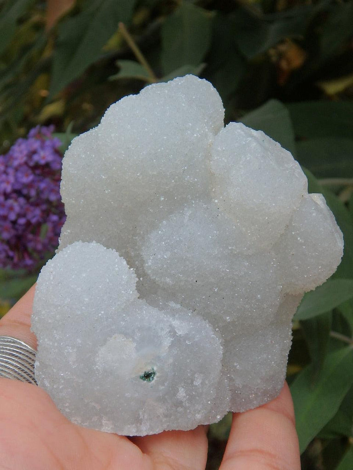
- Let me know the depth of the white druzy quartz specimen.
- Approx. 232 millimetres
- The point at <52, 194>: how much farther than the point at <178, 329>?
- Approx. 47 millimetres
- camera-to-point at <11, 21> minus camera-to-point at <170, 196>?
- Approx. 88 millimetres
- How far is the point at <52, 194> located from the white druzy quartz specimen at <176, 267>?
- Approx. 65 millimetres
- How distant is the plant stem at <137, 52> from the point at <178, 329>?
- Approx. 143 millimetres
- How far from the camera would you say the plant stem at <137, 52> is?
- Approx. 327 millimetres
